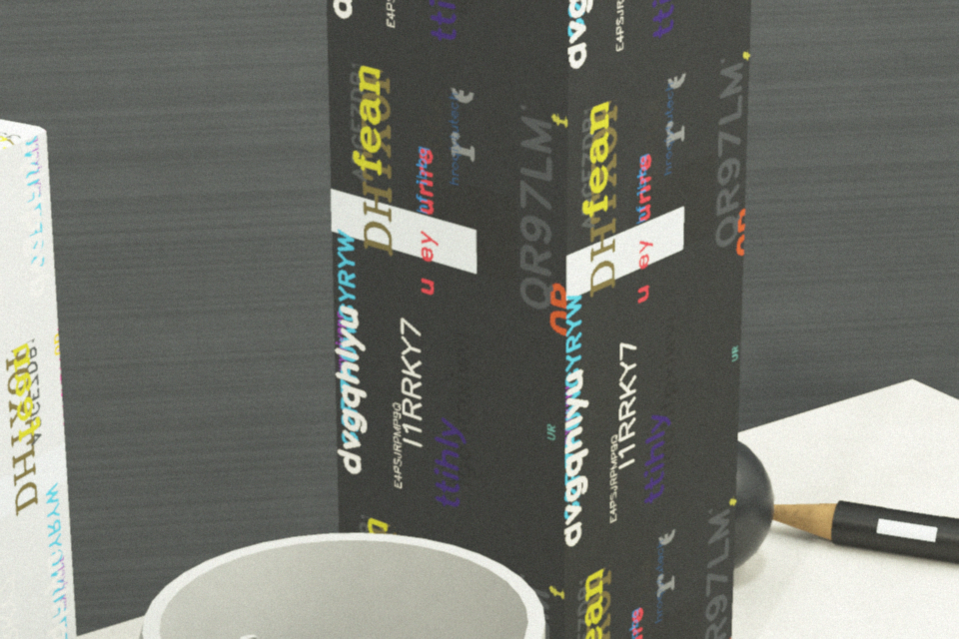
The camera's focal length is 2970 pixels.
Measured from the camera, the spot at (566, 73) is 633 mm away.
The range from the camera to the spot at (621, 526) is 690 mm.
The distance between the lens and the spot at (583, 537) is 679 mm.
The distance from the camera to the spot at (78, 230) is 1053 mm.
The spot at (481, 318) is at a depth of 670 mm.
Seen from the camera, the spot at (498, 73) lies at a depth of 646 mm.
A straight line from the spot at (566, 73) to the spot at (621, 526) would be 116 mm long.
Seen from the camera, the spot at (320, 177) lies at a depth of 1057 mm.
